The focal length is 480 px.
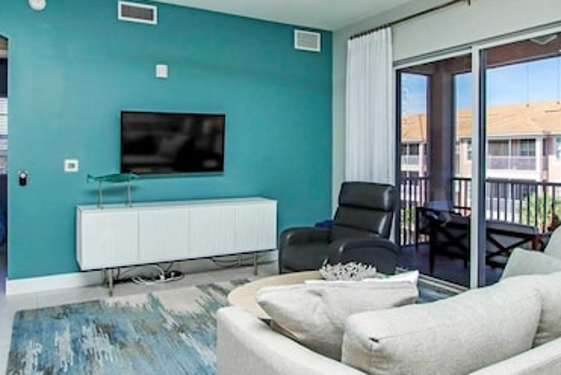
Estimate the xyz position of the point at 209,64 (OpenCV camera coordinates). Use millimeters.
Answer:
(-768, -1348, 5177)

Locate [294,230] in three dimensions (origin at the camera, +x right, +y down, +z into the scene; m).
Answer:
(0.13, 0.38, 4.44)

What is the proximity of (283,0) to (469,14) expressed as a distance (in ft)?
5.87

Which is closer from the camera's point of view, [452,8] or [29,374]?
[29,374]

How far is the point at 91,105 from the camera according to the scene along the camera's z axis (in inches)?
183

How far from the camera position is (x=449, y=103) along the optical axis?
4.56m

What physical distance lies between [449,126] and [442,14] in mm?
1056

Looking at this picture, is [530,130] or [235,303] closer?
[235,303]

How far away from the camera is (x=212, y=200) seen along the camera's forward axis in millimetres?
5211

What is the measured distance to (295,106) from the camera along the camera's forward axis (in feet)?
18.8

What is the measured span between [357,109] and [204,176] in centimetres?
186

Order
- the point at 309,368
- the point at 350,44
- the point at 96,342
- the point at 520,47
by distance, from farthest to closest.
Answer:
1. the point at 350,44
2. the point at 520,47
3. the point at 96,342
4. the point at 309,368

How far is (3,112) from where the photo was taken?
574 centimetres

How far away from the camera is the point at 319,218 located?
19.8 ft

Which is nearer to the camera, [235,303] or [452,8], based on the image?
[235,303]

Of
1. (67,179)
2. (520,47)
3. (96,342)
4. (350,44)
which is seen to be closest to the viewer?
(96,342)

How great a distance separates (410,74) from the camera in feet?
16.4

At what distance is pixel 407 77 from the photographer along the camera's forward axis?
5.03 m

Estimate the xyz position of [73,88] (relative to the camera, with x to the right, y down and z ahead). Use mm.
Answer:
(-1959, -947, 4555)

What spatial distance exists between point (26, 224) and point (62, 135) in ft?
2.86

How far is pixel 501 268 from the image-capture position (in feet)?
13.9

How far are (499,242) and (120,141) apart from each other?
3674 millimetres

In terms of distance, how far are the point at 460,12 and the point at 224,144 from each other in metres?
2.72
